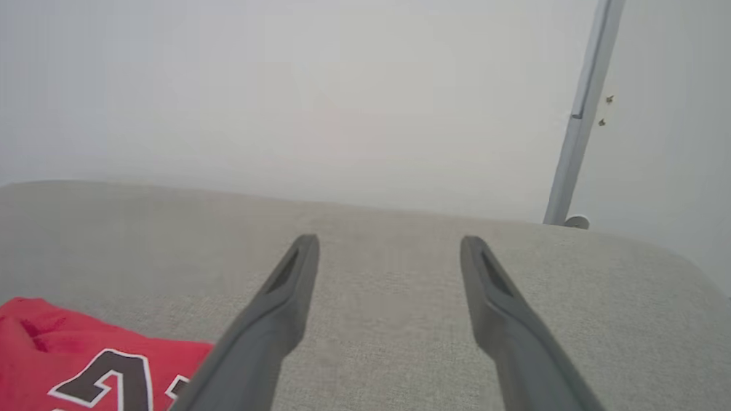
distance camera point 170,239
Roughly is fine. Approx. 429 mm.
For this image, determine the depth of point 411,156. Roughly is fine. Approx. 613 mm.
Can you tell if point 38,37 is closer to the camera than point 564,86? No.
Which is farther out, point 412,220 or point 560,123? Point 560,123.
So how far away from us is point 367,52 in this picture? Roughly is fine. Approx. 542 mm.
Estimate how far point 38,37 lies from point 411,156 in the physical scene. Roughly is fine. Approx. 669 mm.
